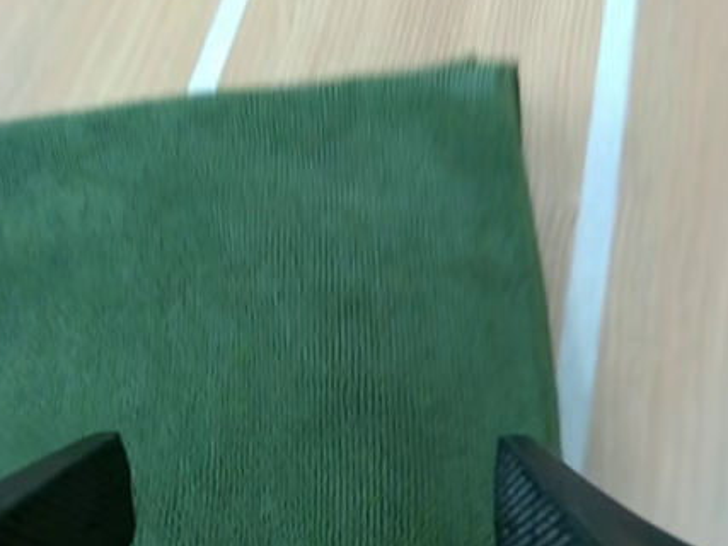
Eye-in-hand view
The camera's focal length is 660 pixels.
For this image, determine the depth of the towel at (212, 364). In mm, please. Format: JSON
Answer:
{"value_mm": 220}
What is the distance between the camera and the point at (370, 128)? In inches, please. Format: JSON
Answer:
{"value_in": 9.5}
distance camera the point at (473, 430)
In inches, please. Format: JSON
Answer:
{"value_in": 7.8}
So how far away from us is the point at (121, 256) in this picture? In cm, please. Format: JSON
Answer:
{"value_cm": 24.5}
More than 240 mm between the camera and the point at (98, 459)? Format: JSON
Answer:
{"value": false}
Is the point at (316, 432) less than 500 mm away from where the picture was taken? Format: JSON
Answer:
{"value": true}
